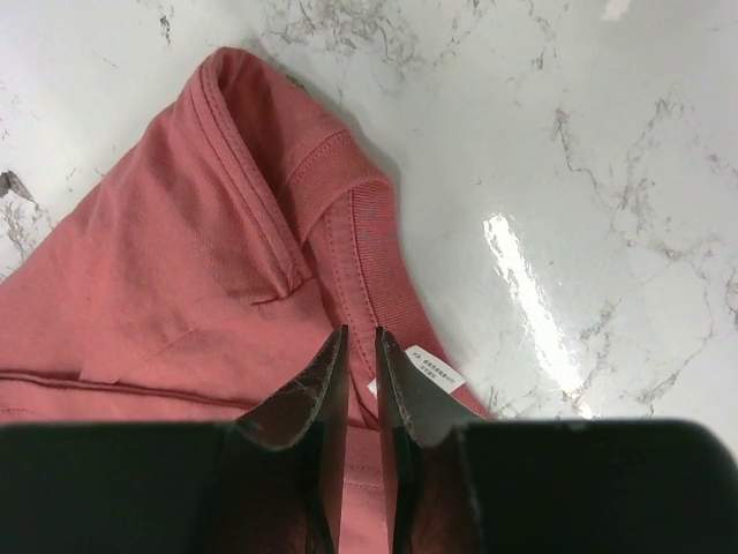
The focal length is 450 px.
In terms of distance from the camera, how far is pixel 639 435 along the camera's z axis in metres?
0.03

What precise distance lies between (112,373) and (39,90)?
0.12 metres

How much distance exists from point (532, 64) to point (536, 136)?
2.4cm

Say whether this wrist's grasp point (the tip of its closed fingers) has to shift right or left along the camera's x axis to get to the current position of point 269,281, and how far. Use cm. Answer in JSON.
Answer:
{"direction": "left", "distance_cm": 3.3}

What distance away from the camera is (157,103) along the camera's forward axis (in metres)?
0.17

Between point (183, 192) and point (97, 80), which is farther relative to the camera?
point (97, 80)

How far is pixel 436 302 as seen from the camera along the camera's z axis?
0.561 ft

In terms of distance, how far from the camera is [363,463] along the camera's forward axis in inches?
6.65

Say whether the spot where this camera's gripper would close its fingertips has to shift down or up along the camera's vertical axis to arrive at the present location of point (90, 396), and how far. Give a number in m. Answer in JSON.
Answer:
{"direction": "down", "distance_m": 0.028}

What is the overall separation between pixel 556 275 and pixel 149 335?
0.506 feet

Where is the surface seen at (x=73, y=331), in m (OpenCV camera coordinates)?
(-0.120, 0.022, 0.182)

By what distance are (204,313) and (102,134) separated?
0.09 meters

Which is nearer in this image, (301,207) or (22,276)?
(301,207)

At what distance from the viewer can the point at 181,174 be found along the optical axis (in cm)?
15.2

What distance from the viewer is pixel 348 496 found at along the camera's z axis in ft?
0.55

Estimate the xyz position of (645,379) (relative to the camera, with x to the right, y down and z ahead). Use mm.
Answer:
(103, 37, 165)

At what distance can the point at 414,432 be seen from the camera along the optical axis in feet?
0.23

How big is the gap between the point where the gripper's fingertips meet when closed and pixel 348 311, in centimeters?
2.4

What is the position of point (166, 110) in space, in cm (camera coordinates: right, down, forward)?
(-6.8, -5.7, 15.3)

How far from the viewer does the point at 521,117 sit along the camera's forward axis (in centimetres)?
15.3

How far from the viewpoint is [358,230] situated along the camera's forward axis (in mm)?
166

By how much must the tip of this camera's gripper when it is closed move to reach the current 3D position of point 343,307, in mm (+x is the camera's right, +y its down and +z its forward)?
(-7, -10, 22)

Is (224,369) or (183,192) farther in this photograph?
(224,369)

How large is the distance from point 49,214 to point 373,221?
13.9 cm
